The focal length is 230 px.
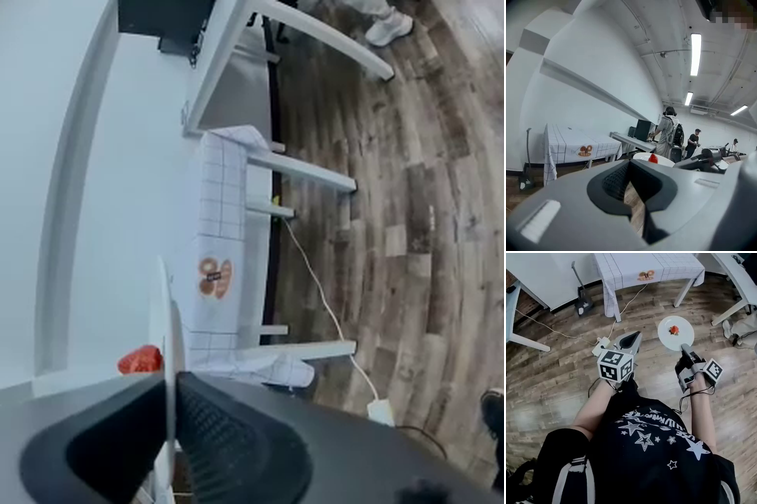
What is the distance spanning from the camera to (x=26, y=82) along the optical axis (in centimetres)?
78.0

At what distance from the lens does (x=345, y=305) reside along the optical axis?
108.4cm

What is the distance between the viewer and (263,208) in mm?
1401

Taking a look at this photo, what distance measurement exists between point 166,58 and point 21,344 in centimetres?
204.2

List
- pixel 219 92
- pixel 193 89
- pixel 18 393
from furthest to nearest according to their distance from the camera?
pixel 219 92
pixel 193 89
pixel 18 393

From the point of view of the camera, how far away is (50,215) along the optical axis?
915mm

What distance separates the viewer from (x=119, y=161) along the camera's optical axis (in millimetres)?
1137

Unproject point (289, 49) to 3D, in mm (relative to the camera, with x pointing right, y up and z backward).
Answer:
(395, 1517, -1532)

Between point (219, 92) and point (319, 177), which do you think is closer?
point (319, 177)

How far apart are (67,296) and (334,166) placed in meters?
1.582

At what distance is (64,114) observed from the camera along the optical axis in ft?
2.949

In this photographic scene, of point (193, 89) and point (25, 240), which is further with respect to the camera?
point (193, 89)

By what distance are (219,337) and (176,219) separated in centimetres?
78.6

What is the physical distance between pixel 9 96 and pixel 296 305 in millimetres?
2111

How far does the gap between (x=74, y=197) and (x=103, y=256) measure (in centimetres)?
38.4

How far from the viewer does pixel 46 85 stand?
0.837 meters

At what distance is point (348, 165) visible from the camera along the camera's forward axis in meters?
1.136

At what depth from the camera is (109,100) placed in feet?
3.643

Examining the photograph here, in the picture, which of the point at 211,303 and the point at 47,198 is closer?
the point at 211,303

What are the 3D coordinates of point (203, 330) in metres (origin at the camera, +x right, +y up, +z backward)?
(-0.137, -0.235, -0.669)

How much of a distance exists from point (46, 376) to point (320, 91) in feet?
7.345

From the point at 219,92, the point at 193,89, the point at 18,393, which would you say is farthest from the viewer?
the point at 219,92

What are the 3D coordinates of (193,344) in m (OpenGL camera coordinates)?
(-0.161, -0.276, -0.652)
